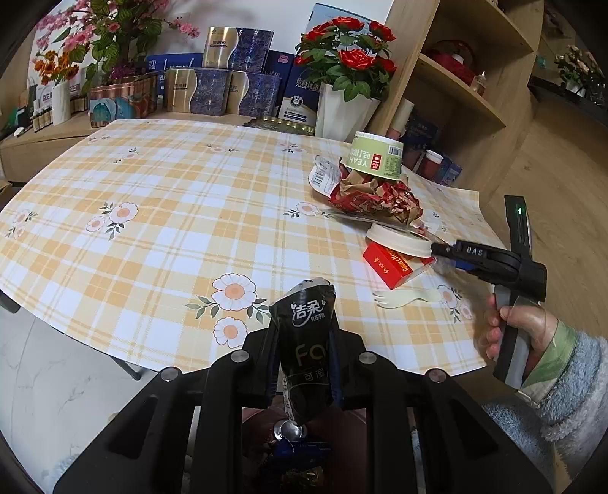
Operator: Depth estimate for the yellow-checked floral table at (x=171, y=209), please.
Robot: 24 centimetres
Operator: Does the camera see the spot at (x=428, y=332) from a shorter distance than the upturned green paper bowl at (x=376, y=158)? Write 1 for yes and 0 for no.
Robot: 1
Operator: What's the camera depth reading for the red cardboard box at (x=388, y=266)?
Robot: 25 centimetres
Operator: As seen in the photo, which lies farther from the camera: the spot at (x=176, y=75) or the white round lid at (x=399, y=239)?
Robot: the spot at (x=176, y=75)
